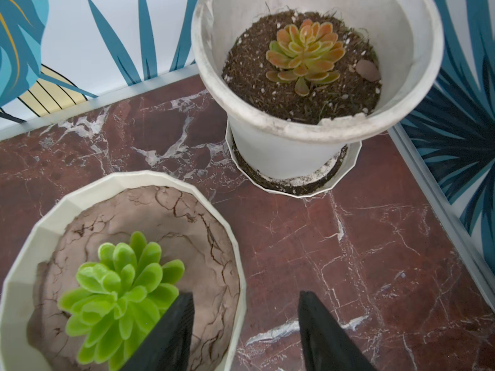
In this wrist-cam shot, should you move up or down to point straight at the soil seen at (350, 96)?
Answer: Head up to aim at the soil seen at (350, 96).
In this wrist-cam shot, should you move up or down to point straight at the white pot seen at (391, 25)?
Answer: Head up to aim at the white pot seen at (391, 25).
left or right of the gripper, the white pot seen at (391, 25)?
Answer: For the white pot seen at (391, 25), it's right.
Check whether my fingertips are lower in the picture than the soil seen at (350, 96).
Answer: Yes.
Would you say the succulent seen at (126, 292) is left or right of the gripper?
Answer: Left, as far as I can tell.
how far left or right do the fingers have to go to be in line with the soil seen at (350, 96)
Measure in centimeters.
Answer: 8.6cm right, roughly.
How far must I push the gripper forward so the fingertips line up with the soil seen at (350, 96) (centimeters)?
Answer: About 12.3cm along the axis.
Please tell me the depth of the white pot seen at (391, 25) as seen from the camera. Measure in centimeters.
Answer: It's about 16.6cm away.
